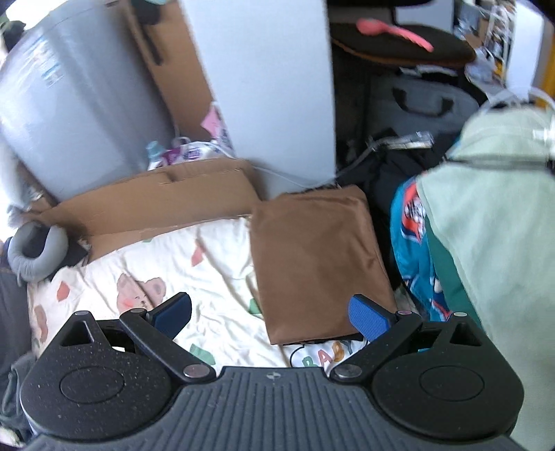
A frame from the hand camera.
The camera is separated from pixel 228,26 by 333 mm.
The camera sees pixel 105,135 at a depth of 559 mm.
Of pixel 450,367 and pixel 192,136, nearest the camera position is pixel 450,367.
